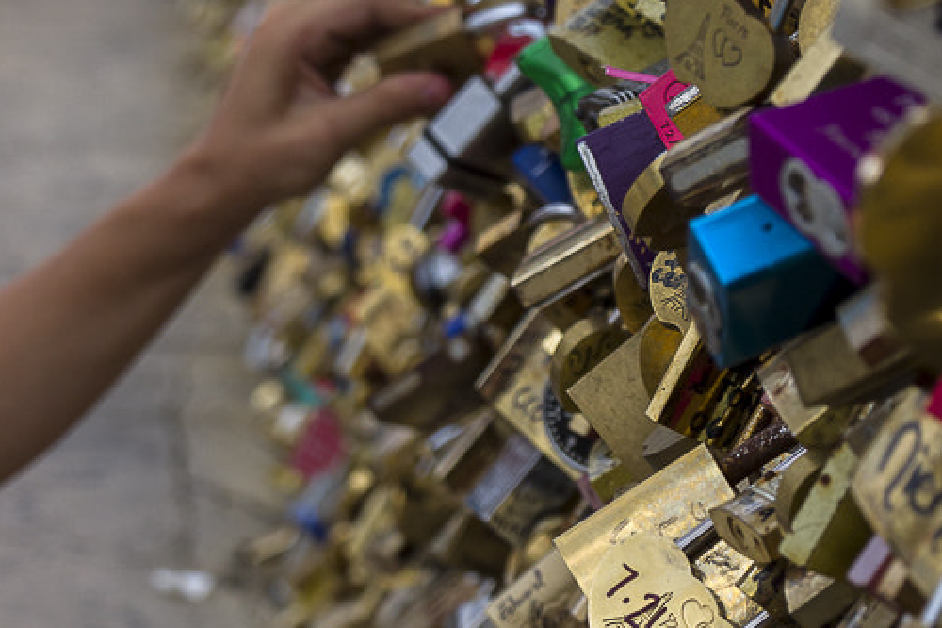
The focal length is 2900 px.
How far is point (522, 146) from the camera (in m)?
0.95
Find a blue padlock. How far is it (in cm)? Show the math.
Pixel: (754, 280)
Edges: (701, 215), (797, 336)
Apparent span = sqrt((797 - 701)**2 + (336 - 215)**2) = 154 px
Actual span ~ 3.5 cm
Depth = focal length * actual span / apparent span = 2900 * 3.5 / 154 = 65.9 cm
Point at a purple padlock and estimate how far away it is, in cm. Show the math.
Pixel: (824, 159)
Edges: (794, 227), (871, 76)
Apparent span = sqrt((871 - 794)**2 + (227 - 76)**2) = 169 px
Actual span ~ 3.7 cm
Depth = focal length * actual span / apparent span = 2900 * 3.7 / 169 = 63.5 cm
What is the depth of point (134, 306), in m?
1.00
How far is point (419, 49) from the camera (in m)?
1.01
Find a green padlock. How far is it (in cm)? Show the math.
Pixel: (558, 95)
Edges: (537, 38), (583, 168)
Apparent span = sqrt((583 - 537)**2 + (168 - 38)**2) = 138 px
Actual span ~ 4.1 cm
Depth = focal length * actual span / apparent span = 2900 * 4.1 / 138 = 86.2 cm
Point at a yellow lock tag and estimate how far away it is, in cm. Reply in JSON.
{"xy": [664, 627], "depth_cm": 74.1}
